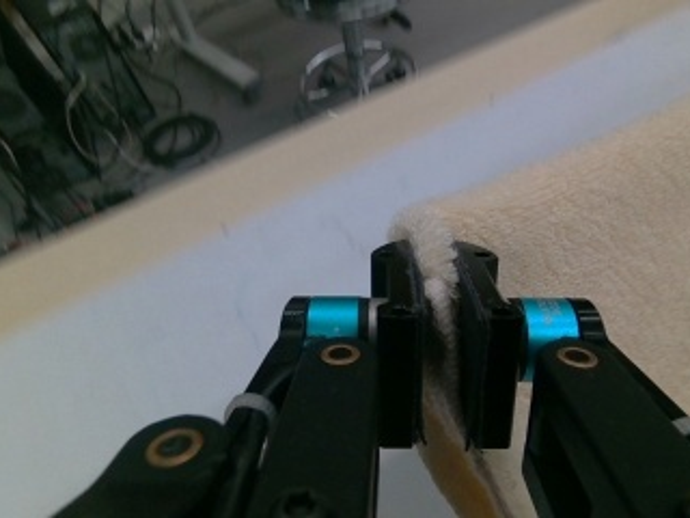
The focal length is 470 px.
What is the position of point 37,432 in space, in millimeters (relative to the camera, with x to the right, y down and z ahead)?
(-143, 81, 230)

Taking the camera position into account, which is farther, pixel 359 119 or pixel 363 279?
pixel 359 119

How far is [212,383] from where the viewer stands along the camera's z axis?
229 millimetres

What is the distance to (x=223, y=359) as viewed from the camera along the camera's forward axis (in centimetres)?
23.5

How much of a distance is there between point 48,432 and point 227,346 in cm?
8.9

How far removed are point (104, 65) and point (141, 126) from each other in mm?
188

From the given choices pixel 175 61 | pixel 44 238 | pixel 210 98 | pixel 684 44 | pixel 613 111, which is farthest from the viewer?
pixel 175 61

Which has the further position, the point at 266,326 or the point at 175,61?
the point at 175,61

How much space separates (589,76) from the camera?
0.318 m

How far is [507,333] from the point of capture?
76mm

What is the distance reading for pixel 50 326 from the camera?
0.266 metres

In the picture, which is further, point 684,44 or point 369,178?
point 684,44

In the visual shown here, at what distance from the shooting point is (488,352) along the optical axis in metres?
0.078

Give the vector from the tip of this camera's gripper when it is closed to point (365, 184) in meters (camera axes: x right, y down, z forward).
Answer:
(-0.006, -0.053, 0.176)

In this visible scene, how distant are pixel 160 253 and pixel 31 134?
1.201 m

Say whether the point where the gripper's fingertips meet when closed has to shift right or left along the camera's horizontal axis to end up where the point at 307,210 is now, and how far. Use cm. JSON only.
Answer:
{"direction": "left", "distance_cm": 4.1}

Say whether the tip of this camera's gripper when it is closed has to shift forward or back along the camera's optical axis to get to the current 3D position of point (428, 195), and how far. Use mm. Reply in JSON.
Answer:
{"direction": "forward", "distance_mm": 163}

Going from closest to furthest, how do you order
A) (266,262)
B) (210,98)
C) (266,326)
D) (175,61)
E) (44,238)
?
(266,326)
(266,262)
(44,238)
(210,98)
(175,61)

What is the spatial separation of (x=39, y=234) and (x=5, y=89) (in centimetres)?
35.1

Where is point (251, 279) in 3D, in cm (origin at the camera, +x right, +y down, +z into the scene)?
(-5.0, 1.1, 26.1)

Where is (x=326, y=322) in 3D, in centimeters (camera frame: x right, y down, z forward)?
(-0.3, 1.1, 8.5)

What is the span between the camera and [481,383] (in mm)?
79

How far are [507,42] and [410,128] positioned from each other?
13.8cm

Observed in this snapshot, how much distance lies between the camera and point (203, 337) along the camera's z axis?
245 millimetres

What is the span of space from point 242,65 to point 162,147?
35.2 centimetres

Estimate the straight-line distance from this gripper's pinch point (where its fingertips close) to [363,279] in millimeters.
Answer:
136

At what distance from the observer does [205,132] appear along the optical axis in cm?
140.0
